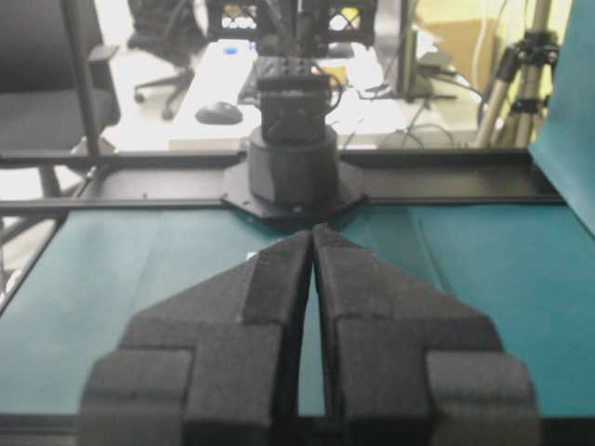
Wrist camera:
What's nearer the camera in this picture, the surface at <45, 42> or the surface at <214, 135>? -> The surface at <214, 135>
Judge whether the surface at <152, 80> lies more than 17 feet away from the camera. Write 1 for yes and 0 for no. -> 0
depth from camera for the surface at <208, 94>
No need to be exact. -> Approx. 5 feet
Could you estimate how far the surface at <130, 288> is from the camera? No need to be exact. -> Approx. 2 feet
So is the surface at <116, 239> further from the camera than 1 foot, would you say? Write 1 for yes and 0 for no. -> 1
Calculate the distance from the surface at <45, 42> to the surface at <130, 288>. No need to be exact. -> Approx. 6 feet
